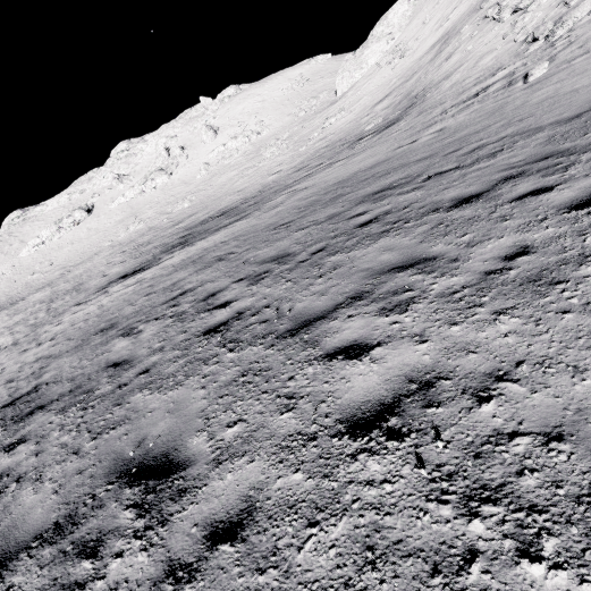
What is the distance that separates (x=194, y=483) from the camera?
129 inches

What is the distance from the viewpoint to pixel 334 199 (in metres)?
12.7

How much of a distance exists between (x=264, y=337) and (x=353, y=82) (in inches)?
1888

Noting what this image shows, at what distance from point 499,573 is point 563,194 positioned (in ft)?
16.8

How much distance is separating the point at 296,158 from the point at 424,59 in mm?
14307

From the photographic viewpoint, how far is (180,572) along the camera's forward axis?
260cm

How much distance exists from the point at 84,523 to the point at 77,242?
60.1m

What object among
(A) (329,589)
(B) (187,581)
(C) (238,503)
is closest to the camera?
(A) (329,589)

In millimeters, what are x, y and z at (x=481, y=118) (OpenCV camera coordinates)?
(7021, -6720, 13533)

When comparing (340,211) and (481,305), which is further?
(340,211)

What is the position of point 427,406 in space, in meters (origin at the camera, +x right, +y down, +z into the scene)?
(1.04, 0.87, 2.95)

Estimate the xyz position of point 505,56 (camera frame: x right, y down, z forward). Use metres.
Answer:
(11.90, -13.63, 20.16)

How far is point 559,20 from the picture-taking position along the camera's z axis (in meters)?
17.2

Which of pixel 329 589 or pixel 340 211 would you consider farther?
pixel 340 211

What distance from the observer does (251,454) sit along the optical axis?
3.31 meters

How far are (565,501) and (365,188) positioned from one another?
424 inches

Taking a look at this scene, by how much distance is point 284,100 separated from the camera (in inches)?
2164

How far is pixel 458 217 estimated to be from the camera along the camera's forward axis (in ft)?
20.0

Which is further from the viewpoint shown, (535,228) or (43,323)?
(43,323)

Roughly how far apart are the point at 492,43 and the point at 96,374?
2840 cm

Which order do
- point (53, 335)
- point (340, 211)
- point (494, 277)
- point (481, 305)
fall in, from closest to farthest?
point (481, 305)
point (494, 277)
point (340, 211)
point (53, 335)

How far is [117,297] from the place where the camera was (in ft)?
53.5

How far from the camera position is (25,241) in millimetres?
59999
